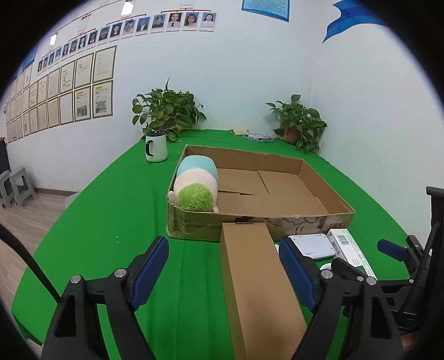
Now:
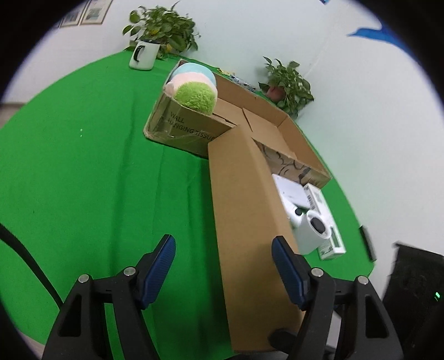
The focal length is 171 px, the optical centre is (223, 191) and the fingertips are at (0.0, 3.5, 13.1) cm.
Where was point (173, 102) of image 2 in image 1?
[177, 208]
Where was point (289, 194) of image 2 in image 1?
[308, 251]
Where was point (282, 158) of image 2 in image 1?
[292, 221]
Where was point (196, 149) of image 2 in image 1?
[211, 237]
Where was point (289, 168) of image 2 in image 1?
[303, 226]
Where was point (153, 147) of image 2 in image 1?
[175, 244]
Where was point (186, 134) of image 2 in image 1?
[197, 229]
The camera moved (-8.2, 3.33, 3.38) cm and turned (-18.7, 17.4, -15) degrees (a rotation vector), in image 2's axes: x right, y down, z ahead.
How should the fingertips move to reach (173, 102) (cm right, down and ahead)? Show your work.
In image 1: (177, 208)
Lens distortion: too large to triangulate
Estimated depth ≈ 19.8 cm
Right of the camera ≈ -6.7 cm
Down from the camera ≈ -11.8 cm
From the fingertips = (right, down, depth) - fingertips = (-6.7, -11.8, 19.8) - (0.0, 3.5, 13.1) = (-6.7, -15.3, 6.7) cm
Between the fingers? no
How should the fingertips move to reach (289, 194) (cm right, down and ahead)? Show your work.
In image 1: (308, 251)
Lens distortion: too large to triangulate
Estimated depth ≈ 31.0 cm
Right of the camera ≈ 12.8 cm
Down from the camera ≈ 0.6 cm
From the fingertips = (right, down, depth) - fingertips = (12.8, 0.6, 31.0) - (0.0, 3.5, 13.1) = (12.8, -2.9, 17.9) cm
Between the fingers? no
